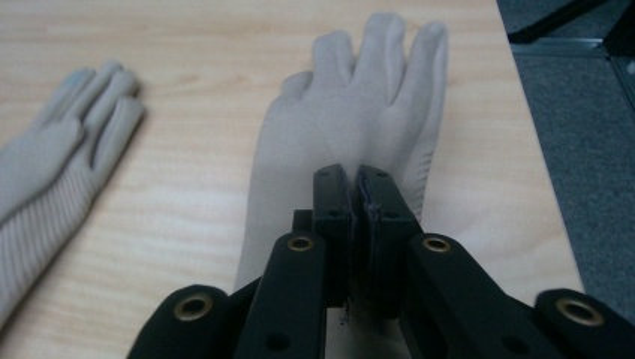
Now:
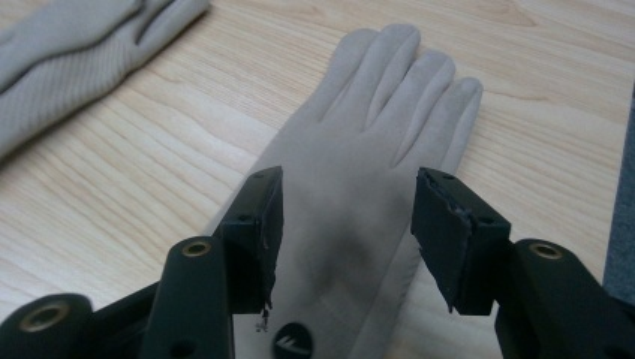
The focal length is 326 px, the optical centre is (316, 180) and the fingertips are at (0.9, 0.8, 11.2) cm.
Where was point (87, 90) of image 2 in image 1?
[61, 229]
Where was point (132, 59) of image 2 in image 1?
[93, 183]
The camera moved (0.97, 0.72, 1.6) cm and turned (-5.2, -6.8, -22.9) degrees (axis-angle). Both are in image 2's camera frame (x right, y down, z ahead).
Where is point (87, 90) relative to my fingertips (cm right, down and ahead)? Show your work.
Match in image 1: (61, 229)
Lens distortion: small
With the camera's turn undone = (61, 229) rotated by (5.2, 6.8, 22.9) degrees = (123, 109)
Disparity in x = 123 − 87 = 36 px
Pixels from centre = 123 − 316 = -193 px
Depth = (focal length × move right − pixels from centre × move ahead) ÷ disparity = (326 × 0.97 − (-193) × 1.6) ÷ 36 = (316.22 − (-308.8)) ÷ 36 = 625.02 ÷ 36 = 17.4 cm
Right of the camera = (x − centre x) × depth ÷ focal length = (87 − 316) × 17.4 ÷ 326 = -12.2 cm
Down from the camera = (y − centre y) × depth ÷ focal length = (90 − 180) × 17.4 ÷ 326 = -4.8 cm
From the fingertips = (right, down, depth) − fingertips = (-12.2, -4.8, 17.4) − (0.9, 0.8, 11.2) = (-13.1, -5.6, 6.2) cm
If I closed now, would that point be between the fingertips? no
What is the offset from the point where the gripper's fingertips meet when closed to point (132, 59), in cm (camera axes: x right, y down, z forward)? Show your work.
Match in image 1: (93, 183)
Lens distortion: small
With the camera's turn undone = (93, 183) rotated by (5.2, 6.8, 22.9) degrees = (163, 80)
Disparity in x = 163 − 132 = 31 px
Pixels from centre = 163 − 316 = -153 px
Depth = (focal length × move right − pixels from centre × move ahead) ÷ disparity = (326 × 0.97 − (-153) × 1.6) ÷ 31 = (316.22 − (-244.8)) ÷ 31 = 561.02 ÷ 31 = 18.1 cm
Right of the camera = (x − centre x) × depth ÷ focal length = (132 − 316) × 18.1 ÷ 326 = -10.2 cm
Down from the camera = (y − centre y) × depth ÷ focal length = (59 − 180) × 18.1 ÷ 326 = -6.7 cm
From the fingertips = (right, down, depth) − fingertips = (-10.2, -6.7, 18.1) − (0.9, 0.8, 11.2) = (-11.1, -7.5, 6.9) cm
If I closed now, would that point be between the fingertips? no
